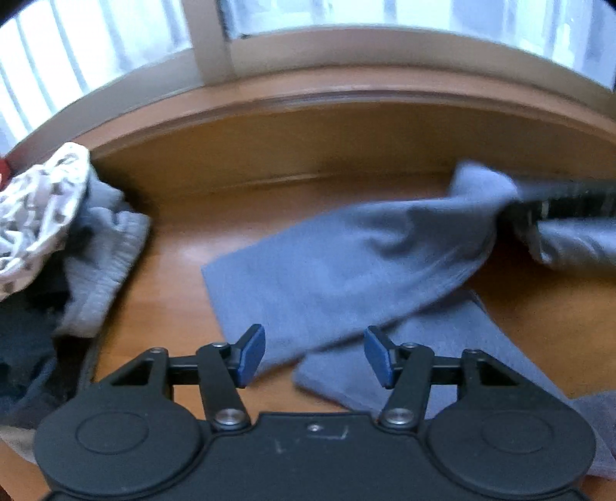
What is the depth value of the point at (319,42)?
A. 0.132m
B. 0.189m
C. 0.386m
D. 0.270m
D.
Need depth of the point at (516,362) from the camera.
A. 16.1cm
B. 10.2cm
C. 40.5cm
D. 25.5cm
A.
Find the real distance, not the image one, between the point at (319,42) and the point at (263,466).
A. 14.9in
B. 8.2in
A.
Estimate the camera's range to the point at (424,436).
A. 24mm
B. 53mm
B.
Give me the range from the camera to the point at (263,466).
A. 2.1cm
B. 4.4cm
B.
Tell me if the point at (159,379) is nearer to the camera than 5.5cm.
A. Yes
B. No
B.
